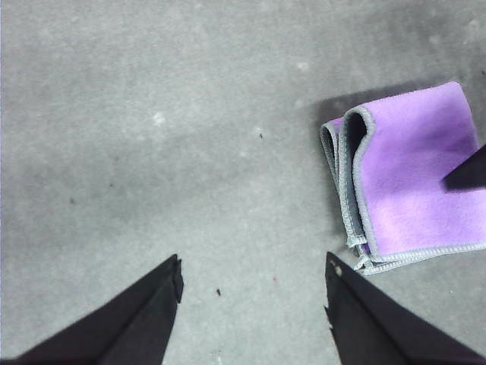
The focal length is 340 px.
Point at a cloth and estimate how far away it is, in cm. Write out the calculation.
Location: (392, 148)
Endpoints: (389, 97), (428, 258)
Size in the image = sqrt((428 - 389)^2 + (258 - 97)^2) = 166 px
True size: about 13.6 cm
Depth = focal length * true size / size in the image = 340 * 13.6 / 166 = 27.9 cm
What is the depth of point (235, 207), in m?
0.271
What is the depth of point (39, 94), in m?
0.257
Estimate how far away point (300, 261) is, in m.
0.275
